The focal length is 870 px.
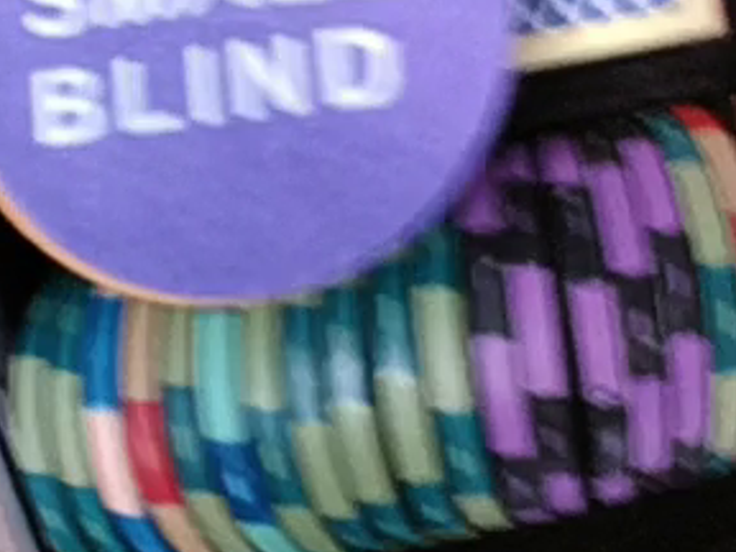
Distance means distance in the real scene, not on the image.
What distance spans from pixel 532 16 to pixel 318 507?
50 mm

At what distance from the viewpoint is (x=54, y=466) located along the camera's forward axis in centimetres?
7.4

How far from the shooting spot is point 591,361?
7.3 cm

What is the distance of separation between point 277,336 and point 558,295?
0.96 inches

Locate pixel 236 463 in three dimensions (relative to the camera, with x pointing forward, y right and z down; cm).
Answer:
(7.4, -1.1, 1.6)

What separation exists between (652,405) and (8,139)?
0.06m

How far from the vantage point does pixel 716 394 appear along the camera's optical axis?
75 mm

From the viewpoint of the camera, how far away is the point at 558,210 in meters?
0.08

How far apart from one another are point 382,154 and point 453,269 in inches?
0.51

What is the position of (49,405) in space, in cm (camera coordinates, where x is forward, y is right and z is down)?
(7.3, -2.8, 1.2)

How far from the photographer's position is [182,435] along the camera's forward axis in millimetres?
73

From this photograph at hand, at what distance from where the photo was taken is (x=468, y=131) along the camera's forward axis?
67 mm

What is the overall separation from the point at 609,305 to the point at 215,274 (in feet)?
0.11

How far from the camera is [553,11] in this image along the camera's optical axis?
0.263ft

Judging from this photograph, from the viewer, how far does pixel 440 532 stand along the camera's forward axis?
83mm

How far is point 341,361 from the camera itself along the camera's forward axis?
73mm

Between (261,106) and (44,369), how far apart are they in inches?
1.20

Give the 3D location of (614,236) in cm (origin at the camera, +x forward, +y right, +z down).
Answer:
(7.5, 2.2, -0.3)
